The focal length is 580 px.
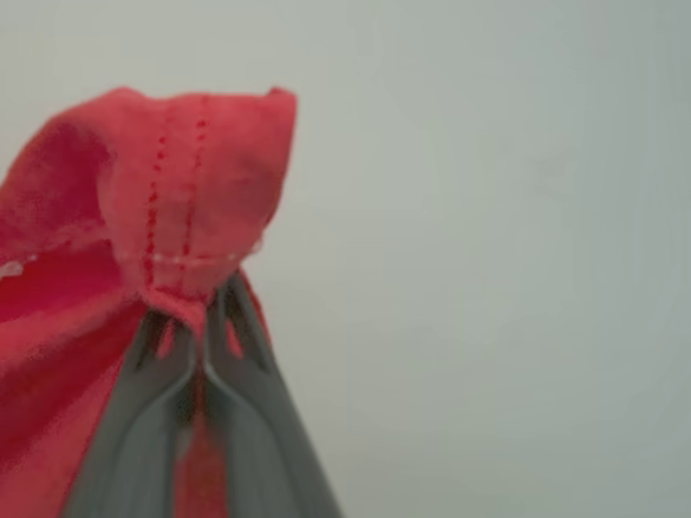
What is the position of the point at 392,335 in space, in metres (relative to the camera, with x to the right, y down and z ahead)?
(0.025, 0.043, 0.346)

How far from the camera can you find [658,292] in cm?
33.4

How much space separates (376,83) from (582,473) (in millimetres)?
245

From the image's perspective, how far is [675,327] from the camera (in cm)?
33.3

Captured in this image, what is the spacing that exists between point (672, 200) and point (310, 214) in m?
0.185

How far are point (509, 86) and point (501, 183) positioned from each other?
0.175ft

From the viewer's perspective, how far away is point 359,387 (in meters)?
0.356

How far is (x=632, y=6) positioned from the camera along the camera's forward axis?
0.348 metres

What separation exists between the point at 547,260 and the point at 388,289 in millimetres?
82

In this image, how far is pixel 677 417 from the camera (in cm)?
33.4

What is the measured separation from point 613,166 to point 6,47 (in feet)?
1.179

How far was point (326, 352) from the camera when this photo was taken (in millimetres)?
349

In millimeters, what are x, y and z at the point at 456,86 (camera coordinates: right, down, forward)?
(58, -95, 338)

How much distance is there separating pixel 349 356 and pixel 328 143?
12.5 cm

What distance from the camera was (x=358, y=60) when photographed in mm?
332

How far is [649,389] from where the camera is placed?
33.5 cm

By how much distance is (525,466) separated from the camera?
36.5cm

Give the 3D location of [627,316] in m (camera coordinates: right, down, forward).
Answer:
(0.139, 0.029, 0.335)
